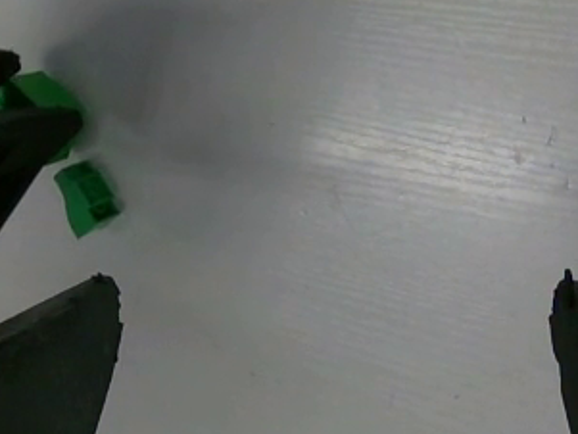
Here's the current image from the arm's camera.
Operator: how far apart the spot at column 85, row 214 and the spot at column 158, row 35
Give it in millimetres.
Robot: Estimated: 97 millimetres.
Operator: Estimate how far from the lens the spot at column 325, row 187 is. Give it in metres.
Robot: It's 0.305 metres away.
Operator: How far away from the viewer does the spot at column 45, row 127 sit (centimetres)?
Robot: Roughly 33.1 centimetres from the viewpoint.
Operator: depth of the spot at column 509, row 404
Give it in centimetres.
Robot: About 29.0 centimetres.
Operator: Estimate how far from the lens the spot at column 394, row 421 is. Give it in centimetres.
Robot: The spot at column 394, row 421 sits about 32.7 centimetres away.
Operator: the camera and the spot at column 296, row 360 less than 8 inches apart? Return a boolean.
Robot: false
